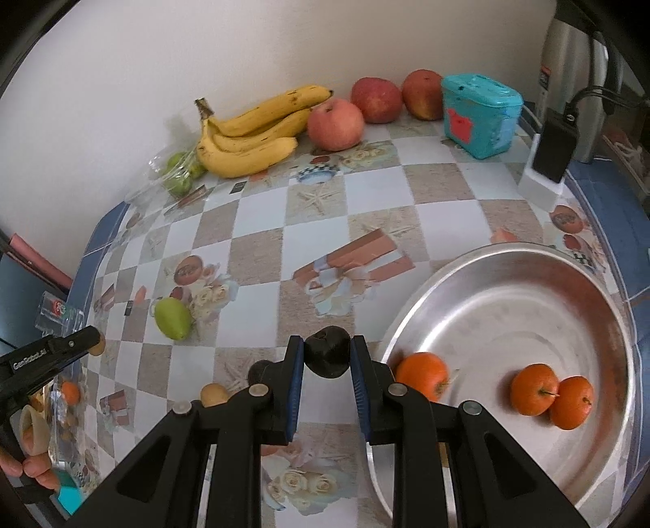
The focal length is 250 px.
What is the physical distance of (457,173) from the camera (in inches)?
8.78

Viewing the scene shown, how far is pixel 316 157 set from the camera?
0.296 meters

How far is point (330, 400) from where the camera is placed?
16.8 cm

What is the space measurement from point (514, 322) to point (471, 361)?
48mm

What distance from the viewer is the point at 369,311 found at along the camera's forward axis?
0.624 feet

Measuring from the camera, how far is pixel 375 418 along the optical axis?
71 millimetres

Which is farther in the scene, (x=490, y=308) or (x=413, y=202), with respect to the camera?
(x=413, y=202)

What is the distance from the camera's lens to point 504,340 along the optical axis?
0.147 meters

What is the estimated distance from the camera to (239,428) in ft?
0.196

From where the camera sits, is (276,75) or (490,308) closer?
(490,308)

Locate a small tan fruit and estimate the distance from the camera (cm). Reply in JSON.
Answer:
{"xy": [213, 395], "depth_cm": 17.4}

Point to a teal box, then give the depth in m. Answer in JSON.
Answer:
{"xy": [479, 113], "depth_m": 0.174}

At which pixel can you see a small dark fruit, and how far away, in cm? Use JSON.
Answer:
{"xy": [327, 352], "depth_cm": 12.1}

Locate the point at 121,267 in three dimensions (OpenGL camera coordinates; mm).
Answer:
(-357, 21, -332)

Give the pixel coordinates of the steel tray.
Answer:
(609, 320)

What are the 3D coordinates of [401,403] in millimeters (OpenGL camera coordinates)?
(26, -41, -72)

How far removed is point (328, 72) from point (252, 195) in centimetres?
24.2

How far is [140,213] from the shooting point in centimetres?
40.7

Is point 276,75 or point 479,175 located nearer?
point 479,175

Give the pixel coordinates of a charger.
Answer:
(552, 150)

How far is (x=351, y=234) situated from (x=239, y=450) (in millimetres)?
198

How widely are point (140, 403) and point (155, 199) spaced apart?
1.282 feet
